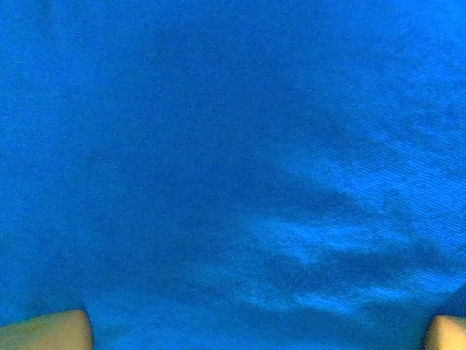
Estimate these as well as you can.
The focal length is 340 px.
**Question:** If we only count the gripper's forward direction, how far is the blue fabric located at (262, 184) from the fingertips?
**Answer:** 7 mm

